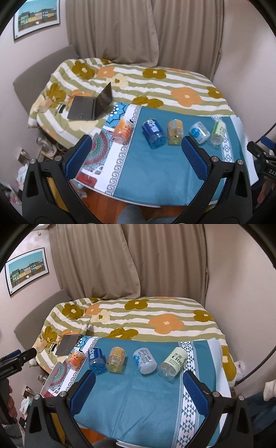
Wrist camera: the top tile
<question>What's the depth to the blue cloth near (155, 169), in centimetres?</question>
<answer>Around 30.1 cm.</answer>
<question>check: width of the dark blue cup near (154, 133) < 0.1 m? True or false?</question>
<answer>True</answer>
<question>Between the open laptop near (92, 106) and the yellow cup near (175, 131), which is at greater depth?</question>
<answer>Probably the open laptop.</answer>
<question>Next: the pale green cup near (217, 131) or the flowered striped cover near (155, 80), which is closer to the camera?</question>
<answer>The pale green cup, by the look of it.</answer>
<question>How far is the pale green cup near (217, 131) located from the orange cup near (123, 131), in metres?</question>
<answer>Estimated: 0.373 m.</answer>
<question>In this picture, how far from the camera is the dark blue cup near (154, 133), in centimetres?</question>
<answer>34.1 cm from the camera.</answer>
